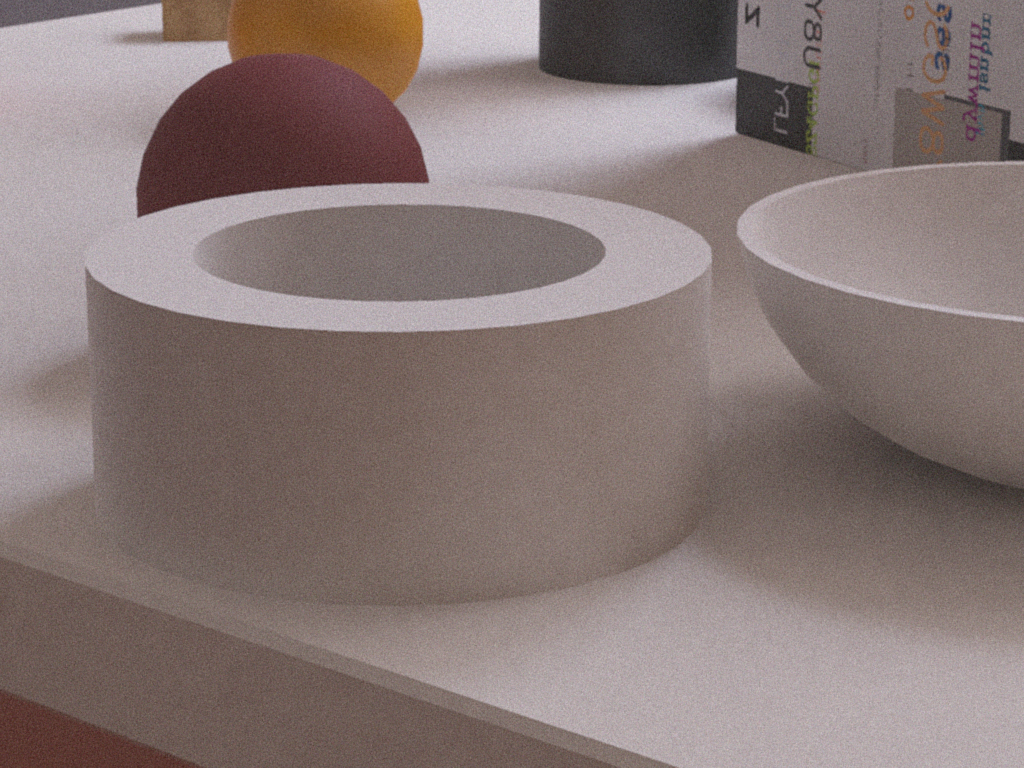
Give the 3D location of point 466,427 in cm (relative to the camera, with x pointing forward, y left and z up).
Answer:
(45.5, 0.8, -0.7)

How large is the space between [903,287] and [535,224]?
9.8 centimetres

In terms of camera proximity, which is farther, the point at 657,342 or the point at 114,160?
the point at 114,160

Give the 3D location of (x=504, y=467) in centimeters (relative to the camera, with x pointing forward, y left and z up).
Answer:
(45.9, 0.1, -1.4)

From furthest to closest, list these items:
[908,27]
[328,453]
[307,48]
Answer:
1. [307,48]
2. [908,27]
3. [328,453]

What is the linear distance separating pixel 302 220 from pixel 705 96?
402 mm

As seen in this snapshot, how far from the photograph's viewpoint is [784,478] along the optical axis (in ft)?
1.734

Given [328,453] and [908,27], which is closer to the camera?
[328,453]

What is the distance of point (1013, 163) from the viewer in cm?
60.1

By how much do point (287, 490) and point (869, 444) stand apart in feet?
0.465

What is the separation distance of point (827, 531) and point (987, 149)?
0.278m

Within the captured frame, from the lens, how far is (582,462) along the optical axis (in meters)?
0.466

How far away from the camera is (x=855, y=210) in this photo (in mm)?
586

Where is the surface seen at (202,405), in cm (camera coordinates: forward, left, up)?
(46.3, 5.2, -0.4)

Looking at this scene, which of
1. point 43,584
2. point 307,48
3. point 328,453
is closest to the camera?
point 328,453

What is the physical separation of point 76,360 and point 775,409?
0.156 metres

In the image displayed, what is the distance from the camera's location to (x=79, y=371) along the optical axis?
59.9 centimetres

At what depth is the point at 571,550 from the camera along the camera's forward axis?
46.9 centimetres

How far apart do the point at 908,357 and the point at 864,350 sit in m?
0.010

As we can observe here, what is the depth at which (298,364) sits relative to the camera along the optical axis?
453mm

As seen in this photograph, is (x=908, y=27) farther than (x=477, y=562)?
Yes

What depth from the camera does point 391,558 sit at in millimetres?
460

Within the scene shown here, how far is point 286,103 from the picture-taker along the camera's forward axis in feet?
1.922
